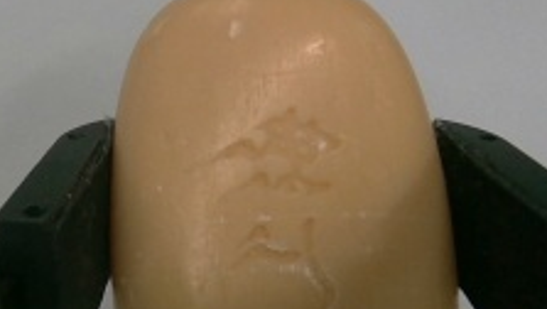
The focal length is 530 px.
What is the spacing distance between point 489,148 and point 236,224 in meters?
0.044

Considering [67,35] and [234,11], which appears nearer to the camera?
[234,11]

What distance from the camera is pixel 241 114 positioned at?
0.080m

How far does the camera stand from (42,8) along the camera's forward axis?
0.608 ft

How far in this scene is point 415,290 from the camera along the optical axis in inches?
3.15

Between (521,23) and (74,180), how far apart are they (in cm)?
19.3

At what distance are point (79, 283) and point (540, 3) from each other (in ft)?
0.691

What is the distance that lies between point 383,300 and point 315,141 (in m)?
0.024

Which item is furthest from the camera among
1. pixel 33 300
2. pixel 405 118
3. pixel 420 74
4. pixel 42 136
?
pixel 420 74

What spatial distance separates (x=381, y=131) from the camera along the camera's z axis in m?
0.083

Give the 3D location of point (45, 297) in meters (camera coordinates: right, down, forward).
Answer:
(-0.029, 0.018, 0.066)

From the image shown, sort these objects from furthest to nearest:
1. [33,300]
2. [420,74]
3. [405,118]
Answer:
1. [420,74]
2. [405,118]
3. [33,300]

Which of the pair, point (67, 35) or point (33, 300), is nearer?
point (33, 300)

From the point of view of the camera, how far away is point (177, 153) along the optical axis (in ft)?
0.258

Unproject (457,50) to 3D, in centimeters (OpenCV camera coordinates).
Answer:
(6.8, -3.9, 20.4)

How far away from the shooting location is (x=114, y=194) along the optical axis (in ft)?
0.278

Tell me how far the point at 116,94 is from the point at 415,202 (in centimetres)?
12.4

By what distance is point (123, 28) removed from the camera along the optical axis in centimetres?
18.7

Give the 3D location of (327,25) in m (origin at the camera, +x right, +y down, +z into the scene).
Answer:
(0.009, -0.021, 0.087)

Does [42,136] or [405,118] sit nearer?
[405,118]

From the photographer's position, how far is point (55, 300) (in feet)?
0.218

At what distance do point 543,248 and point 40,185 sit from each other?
2.66 inches

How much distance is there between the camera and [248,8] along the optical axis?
8.6 centimetres
